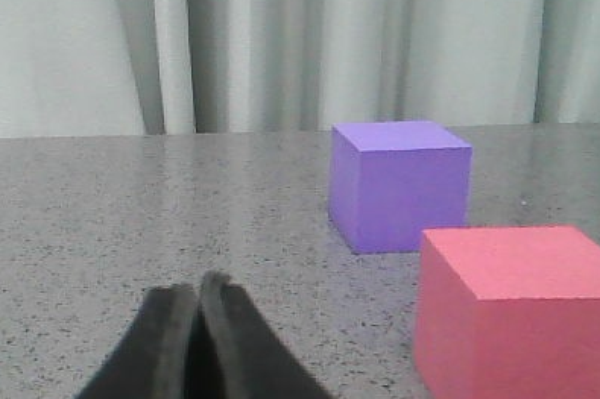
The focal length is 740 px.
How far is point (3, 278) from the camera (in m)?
0.391
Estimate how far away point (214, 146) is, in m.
0.629
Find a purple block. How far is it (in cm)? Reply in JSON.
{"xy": [400, 173], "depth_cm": 39.7}
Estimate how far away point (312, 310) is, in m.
0.350
